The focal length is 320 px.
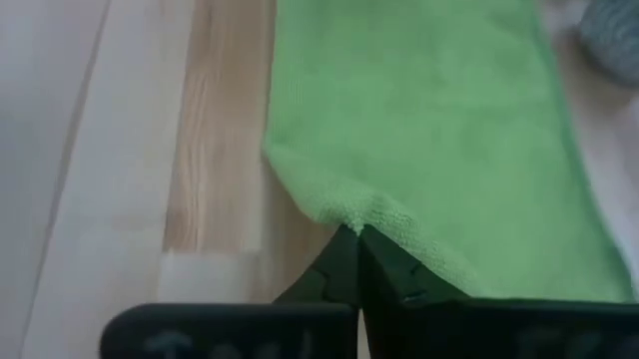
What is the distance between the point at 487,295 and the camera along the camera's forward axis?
16.4cm

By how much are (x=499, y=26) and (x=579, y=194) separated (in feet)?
0.454

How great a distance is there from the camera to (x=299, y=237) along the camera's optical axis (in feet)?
0.513

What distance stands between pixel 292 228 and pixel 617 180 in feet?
0.751

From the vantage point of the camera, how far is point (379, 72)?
0.202 meters

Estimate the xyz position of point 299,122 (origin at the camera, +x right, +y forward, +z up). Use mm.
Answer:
(-12, 176, 32)

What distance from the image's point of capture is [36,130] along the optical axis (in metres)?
0.146

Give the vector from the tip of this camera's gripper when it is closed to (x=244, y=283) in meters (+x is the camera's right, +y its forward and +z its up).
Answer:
(-0.045, 0.035, -0.027)

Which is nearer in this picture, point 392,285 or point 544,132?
point 392,285

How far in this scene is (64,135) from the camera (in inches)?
5.83

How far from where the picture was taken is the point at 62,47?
163 millimetres

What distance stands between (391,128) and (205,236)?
0.385 ft

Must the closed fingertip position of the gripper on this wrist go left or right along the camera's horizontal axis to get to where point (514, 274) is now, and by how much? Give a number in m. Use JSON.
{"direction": "right", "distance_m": 0.093}

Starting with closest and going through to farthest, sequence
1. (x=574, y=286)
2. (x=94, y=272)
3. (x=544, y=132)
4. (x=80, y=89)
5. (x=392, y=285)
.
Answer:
(x=392, y=285) → (x=94, y=272) → (x=80, y=89) → (x=574, y=286) → (x=544, y=132)

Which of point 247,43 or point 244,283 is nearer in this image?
point 244,283

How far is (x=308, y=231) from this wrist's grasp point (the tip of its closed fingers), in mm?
52

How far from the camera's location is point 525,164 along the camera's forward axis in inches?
7.97

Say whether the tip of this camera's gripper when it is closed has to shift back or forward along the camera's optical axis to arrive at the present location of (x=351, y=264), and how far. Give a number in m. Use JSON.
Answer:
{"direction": "back", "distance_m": 0.034}

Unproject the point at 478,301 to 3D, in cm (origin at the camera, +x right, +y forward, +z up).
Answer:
(1.8, 3.7, -1.4)

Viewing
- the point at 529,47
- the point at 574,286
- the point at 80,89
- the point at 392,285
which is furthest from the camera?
the point at 529,47

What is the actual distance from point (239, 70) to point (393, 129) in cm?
9.5

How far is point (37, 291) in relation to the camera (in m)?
0.125

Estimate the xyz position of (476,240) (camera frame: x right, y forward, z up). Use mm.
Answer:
(85, 175, -32)

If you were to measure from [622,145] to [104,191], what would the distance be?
333mm

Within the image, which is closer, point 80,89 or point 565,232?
point 80,89

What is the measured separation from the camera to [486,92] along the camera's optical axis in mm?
218

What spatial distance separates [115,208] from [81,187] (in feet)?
0.058
